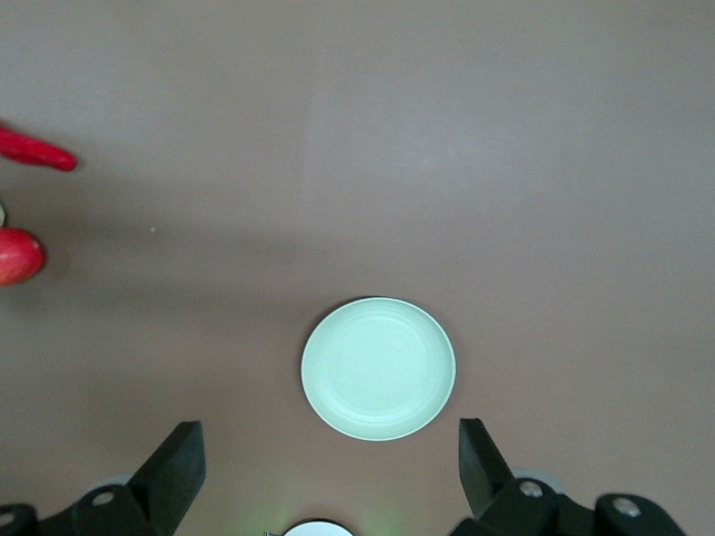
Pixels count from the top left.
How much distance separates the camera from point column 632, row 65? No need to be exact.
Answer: 570mm.
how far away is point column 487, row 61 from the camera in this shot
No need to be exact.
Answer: 570mm.
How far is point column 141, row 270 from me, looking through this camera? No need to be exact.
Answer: 625mm.
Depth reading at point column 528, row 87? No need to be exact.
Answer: 576mm.
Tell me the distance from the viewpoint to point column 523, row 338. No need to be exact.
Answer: 646mm.
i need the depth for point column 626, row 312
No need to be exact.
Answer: 637mm.
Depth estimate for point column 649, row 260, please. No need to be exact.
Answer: 622mm.
